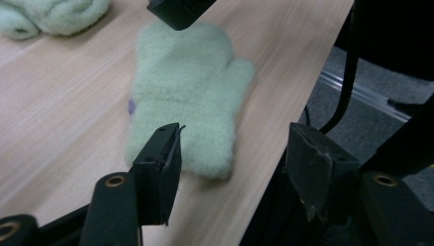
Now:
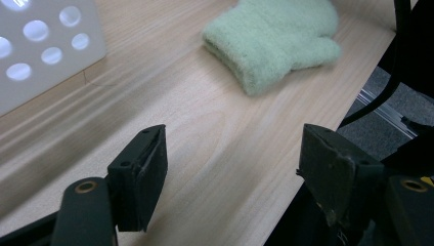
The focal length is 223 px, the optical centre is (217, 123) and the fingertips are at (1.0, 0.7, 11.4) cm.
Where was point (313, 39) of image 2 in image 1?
[225, 76]
